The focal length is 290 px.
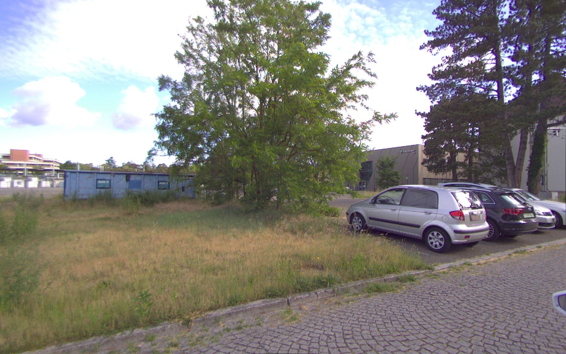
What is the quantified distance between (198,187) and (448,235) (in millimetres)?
13000

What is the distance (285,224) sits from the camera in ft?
29.4

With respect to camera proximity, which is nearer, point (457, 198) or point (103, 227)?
point (457, 198)

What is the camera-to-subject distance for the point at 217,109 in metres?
12.5

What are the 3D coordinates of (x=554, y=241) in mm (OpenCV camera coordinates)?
(7791, 1736, 8379)

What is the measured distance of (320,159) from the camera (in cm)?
967

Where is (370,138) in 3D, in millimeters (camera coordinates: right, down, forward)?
(3775, -1741, 12865)

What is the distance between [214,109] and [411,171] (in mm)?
59360

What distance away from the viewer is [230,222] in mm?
8927

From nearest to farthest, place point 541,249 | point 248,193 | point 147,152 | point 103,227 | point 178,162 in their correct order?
point 541,249
point 103,227
point 248,193
point 147,152
point 178,162

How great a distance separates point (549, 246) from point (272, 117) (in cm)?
903

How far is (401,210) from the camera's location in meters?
7.50

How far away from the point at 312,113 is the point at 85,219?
8.49m

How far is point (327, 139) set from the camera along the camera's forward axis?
928cm

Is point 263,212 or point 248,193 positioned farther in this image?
point 248,193

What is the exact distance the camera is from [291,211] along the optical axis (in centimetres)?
1016

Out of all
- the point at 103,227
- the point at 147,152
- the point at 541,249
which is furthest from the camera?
the point at 147,152

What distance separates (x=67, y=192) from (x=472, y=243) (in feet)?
56.6

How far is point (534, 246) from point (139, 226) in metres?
10.8

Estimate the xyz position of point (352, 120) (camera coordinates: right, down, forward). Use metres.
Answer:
(3.01, -2.54, 13.04)

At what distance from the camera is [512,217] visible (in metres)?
7.86

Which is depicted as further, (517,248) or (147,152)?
(147,152)

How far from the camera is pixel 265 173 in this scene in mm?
11341
